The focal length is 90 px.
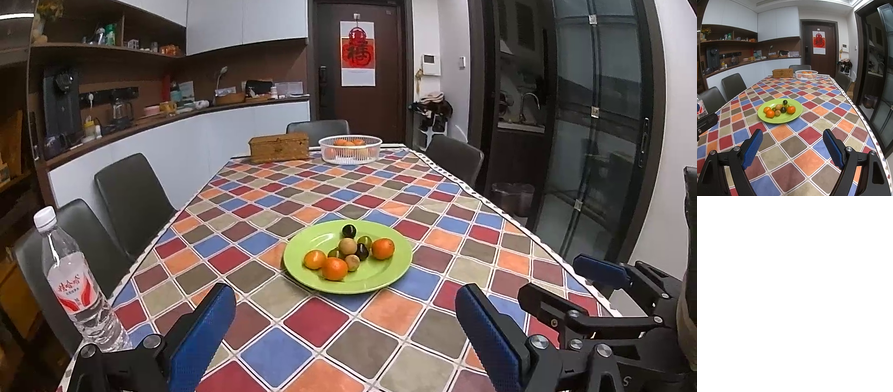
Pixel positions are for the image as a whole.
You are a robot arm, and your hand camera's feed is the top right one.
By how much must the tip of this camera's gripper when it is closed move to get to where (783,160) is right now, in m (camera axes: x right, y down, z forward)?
(-0.031, 0.134, 0.097)

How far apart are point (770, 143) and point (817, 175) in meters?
0.18

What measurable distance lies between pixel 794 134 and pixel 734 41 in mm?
1936

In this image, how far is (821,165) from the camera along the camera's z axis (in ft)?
0.66

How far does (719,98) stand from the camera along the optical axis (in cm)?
76.8

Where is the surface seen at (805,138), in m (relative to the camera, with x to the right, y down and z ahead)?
(0.036, 0.140, 0.301)

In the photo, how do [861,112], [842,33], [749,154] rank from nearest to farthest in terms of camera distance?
[749,154], [861,112], [842,33]

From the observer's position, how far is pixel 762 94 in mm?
686

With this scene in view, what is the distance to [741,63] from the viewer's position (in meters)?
1.38

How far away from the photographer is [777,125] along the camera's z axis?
1.199 feet

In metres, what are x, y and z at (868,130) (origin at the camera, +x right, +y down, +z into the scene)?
(0.318, 0.131, 0.291)

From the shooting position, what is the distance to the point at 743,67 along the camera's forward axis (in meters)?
1.37

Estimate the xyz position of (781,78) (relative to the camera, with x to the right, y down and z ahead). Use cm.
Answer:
(-16.2, -23.0, 109.4)

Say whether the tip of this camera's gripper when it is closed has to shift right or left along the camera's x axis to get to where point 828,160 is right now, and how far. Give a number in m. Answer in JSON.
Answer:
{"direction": "right", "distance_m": 0.102}

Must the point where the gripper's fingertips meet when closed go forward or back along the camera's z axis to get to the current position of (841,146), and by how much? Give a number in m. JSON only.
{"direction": "back", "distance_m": 0.052}

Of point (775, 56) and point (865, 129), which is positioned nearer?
point (865, 129)

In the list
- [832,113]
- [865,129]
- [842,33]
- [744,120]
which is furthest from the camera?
[842,33]

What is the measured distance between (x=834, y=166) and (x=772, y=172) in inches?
6.84

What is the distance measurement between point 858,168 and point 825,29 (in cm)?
280.4

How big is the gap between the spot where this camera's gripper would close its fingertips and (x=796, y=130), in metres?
0.23

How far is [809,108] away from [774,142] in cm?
25.7

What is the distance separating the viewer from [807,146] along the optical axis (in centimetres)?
27.0

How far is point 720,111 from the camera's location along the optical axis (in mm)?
471

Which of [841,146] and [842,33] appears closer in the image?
[841,146]

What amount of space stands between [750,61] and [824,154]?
204.0 centimetres

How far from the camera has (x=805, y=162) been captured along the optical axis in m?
0.22

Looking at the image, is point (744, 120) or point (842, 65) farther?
point (842, 65)
